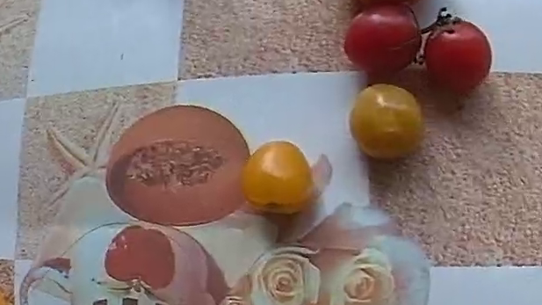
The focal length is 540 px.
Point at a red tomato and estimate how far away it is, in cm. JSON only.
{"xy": [385, 38], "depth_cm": 15.3}
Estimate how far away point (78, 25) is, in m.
0.191
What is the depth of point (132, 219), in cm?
18.1
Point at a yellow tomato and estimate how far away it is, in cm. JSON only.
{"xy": [277, 177], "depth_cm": 15.7}
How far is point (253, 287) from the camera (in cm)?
17.2
